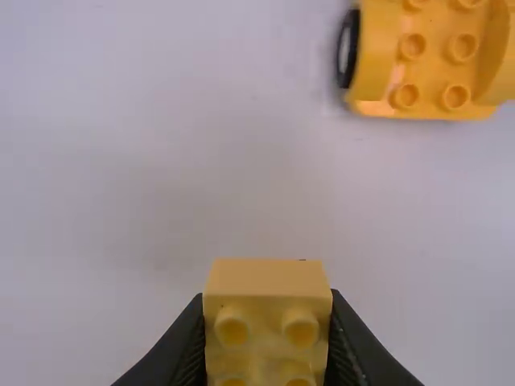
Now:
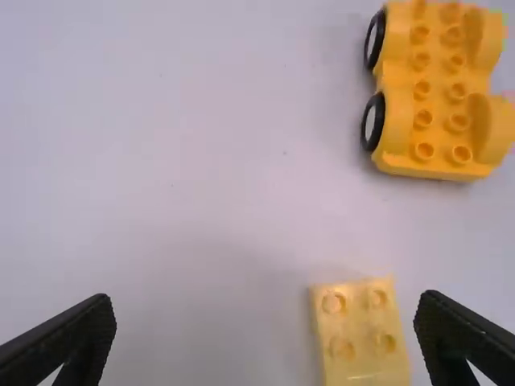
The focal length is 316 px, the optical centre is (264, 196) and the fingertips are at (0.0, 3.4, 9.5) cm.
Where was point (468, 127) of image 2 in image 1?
[474, 55]
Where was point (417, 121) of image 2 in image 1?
[403, 50]
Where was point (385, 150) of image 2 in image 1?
[357, 97]
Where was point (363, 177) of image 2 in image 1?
[335, 119]
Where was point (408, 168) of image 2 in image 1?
[385, 116]
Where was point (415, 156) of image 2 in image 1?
[395, 103]
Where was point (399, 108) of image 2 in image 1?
[375, 39]
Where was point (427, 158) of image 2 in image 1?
[409, 107]
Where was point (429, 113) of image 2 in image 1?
[422, 37]
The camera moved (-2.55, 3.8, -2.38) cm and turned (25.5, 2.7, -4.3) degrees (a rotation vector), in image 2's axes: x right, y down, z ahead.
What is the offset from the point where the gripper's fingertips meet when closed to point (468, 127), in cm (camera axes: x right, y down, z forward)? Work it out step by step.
Same point in image 1: (474, 55)
Lens distortion: small
With the camera's turn undone = (474, 55) rotated by (-25.5, -2.7, 4.3) degrees = (442, 219)
Disparity in y = 219 - 127 = 92 px
Pixels from centre = 219 - 196 = 23 px
Depth = (focal length · move down - pixels from centre · move ahead) / disparity = (316 · 3.8 - 23 · (-2.38)) / 92 = (1200.8 - (-54.74)) / 92 = 1255.54 / 92 = 13.6 cm
Right of the camera = (x - centre x) · depth / focal length = (468 - 264) · 13.6 / 316 = 8.8 cm
Down from the camera = (y - centre y) · depth / focal length = (127 - 196) · 13.6 / 316 = -3.0 cm
Offset = (right, down, depth) - fingertips = (8.8, -3.0, 13.6) - (0.0, 3.4, 9.5) = (8.8, -6.4, 4.1) cm
If I closed now, would that point be between the fingertips? no
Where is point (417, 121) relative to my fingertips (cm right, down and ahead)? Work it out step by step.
Same point in image 1: (403, 50)
Lens distortion: small
With the camera's turn undone = (403, 50) rotated by (-25.5, -2.7, 4.3) degrees = (379, 210)
Disparity in y = 210 - 121 = 89 px
Pixels from centre = 210 - 196 = 14 px
Depth = (focal length · move down - pixels from centre · move ahead) / disparity = (316 · 3.8 - 14 · (-2.38)) / 89 = (1200.8 - (-33.32)) / 89 = 1234.12 / 89 = 13.9 cm
Right of the camera = (x - centre x) · depth / focal length = (417 - 264) · 13.9 / 316 = 6.7 cm
Down from the camera = (y - centre y) · depth / focal length = (121 - 196) · 13.9 / 316 = -3.3 cm
Offset = (right, down, depth) - fingertips = (6.7, -3.3, 13.9) - (0.0, 3.4, 9.5) = (6.7, -6.7, 4.4) cm
If I closed now, would that point be between the fingertips? no
